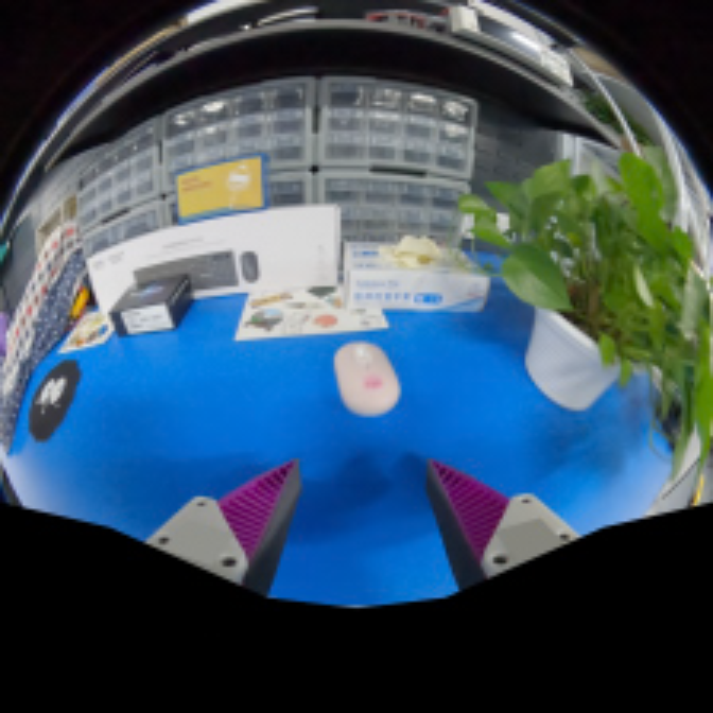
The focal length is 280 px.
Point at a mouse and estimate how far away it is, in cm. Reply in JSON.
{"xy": [367, 383], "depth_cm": 25.7}
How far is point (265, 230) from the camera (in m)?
0.384
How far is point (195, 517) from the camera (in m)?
0.081
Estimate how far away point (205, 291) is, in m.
0.432
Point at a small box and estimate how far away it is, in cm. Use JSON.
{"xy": [450, 284], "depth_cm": 39.3}
